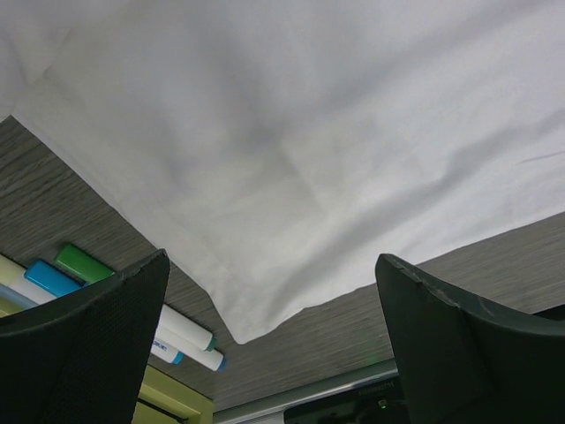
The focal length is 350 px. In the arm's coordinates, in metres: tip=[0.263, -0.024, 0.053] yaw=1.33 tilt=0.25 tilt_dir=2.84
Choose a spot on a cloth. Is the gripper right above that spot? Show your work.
Cloth: pixel (283, 143)
Going straight down, the gripper lands at: (274, 201)
Gap right in the picture ≈ 0.004 m
Gap up in the picture ≈ 0.033 m
Picture right, in the arm's axes = (cos(yaw), sin(yaw)) = (cos(1.33), sin(1.33)) = (0.238, 0.971)
Picture up, in the arm's axes = (-sin(yaw), cos(yaw)) = (-0.971, 0.238)
Move = gap right × picture right + gap up × picture up = 0.004 × (0.238, 0.971) + 0.033 × (-0.971, 0.238) = (-0.031, 0.012) m
New position = tip + move = (0.263, -0.024) + (-0.031, 0.012) = (0.232, -0.012) m
Distance to move = √((-0.031)² + 0.012²) = 0.033 m
Lined up (within 0.02 m)? 0.033 ≥ 0.02, so no
